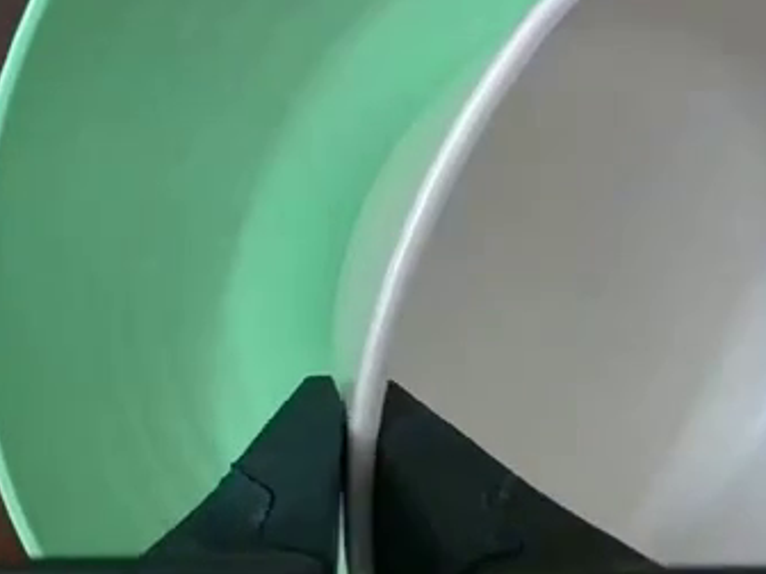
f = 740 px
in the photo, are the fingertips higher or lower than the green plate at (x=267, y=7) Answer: Lower
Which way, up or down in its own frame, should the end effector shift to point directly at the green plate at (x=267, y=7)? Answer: Up
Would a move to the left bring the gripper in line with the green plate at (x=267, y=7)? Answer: Yep
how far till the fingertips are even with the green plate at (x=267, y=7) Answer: 64 millimetres
